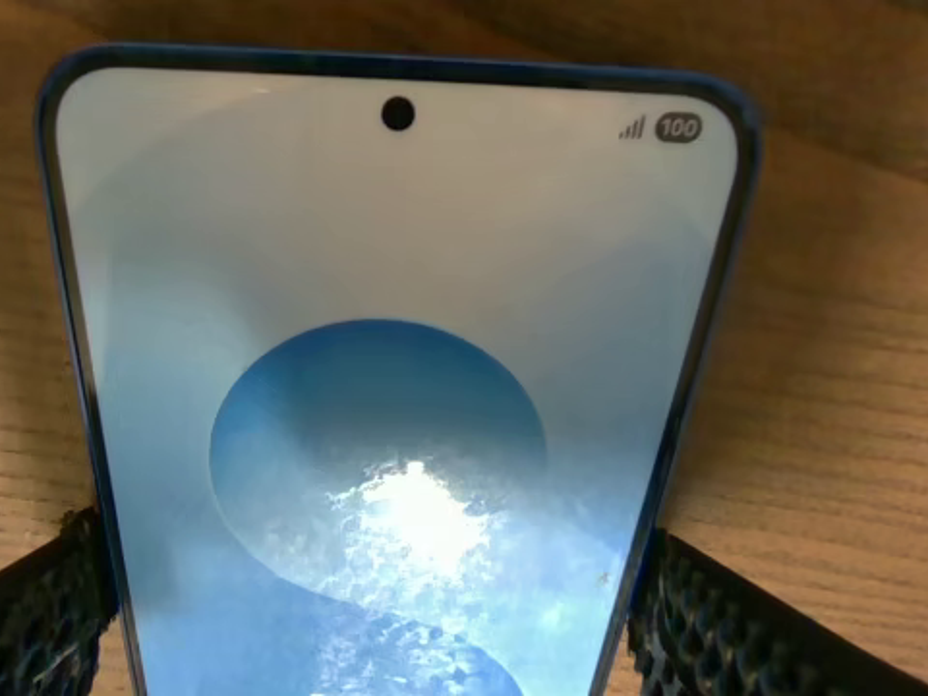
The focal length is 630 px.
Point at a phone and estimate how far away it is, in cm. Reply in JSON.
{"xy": [395, 248], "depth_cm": 6.9}
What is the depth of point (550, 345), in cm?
7.3
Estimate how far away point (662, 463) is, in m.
0.08
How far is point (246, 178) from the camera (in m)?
0.07
